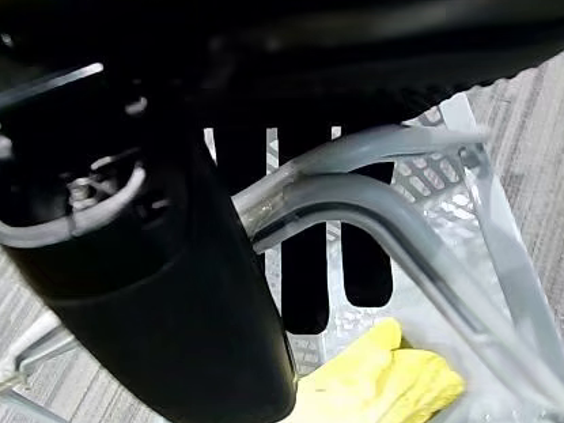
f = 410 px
pixel x=169, y=408 further than 3 cm from cam

Yes

Tell me the distance from the camera to pixel x=245, y=408. In cm, please.

8.0

How big is the depth gap between pixel x=534, y=365 and pixel x=358, y=89, in cm?

7.3

the depth at pixel x=254, y=366, in cm?

7.3

What's the depth to pixel x=169, y=397, in cm?

7.2

Please report the distance between the lens and pixel x=299, y=196. In cm, please.

9.0

Say how far pixel x=169, y=397 is from pixel x=245, y=408. In cm, please.

1.6

